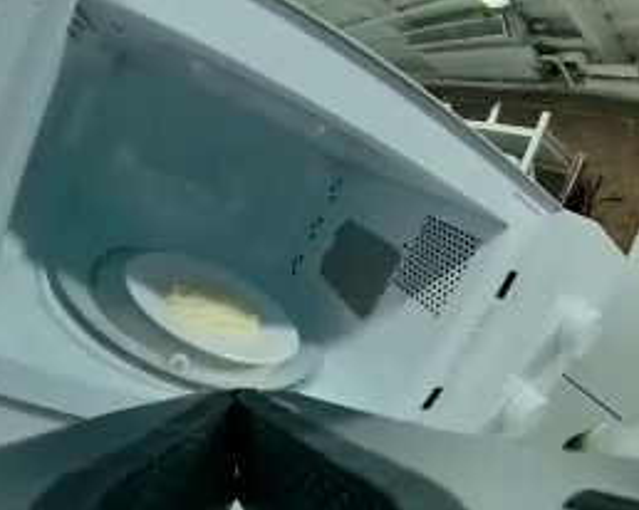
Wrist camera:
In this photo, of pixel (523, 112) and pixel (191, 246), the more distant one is pixel (523, 112).
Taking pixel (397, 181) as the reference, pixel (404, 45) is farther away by 313.3 centimetres.
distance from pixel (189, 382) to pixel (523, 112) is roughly 362.1 centimetres
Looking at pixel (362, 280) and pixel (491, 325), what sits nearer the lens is pixel (491, 325).
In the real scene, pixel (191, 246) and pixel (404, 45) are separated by 385.7 centimetres, point to point.
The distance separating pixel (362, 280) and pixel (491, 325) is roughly 12.0 centimetres.
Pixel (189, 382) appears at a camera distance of 20.9 centimetres.
